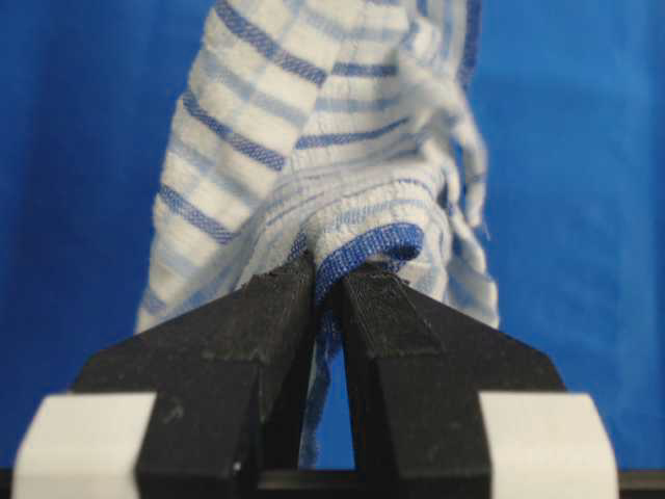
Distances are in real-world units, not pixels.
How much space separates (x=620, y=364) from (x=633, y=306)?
1.15 inches

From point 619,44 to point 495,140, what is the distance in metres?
0.091

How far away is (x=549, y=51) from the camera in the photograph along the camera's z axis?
359mm

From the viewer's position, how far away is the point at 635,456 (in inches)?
11.72

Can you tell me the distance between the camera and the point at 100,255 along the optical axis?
0.338 metres

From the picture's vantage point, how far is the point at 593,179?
33.8 centimetres

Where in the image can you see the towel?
[313, 156]

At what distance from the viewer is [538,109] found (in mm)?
350

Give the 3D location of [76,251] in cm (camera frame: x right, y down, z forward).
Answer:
(-12.6, 0.3, 34.0)

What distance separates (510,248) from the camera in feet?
1.085

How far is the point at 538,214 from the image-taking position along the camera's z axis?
334 mm

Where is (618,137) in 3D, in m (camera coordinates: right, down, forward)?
(0.155, -0.056, 0.343)

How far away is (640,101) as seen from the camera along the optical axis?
0.348m

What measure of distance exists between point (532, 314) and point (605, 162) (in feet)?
0.295

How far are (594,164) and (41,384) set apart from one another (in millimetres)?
298
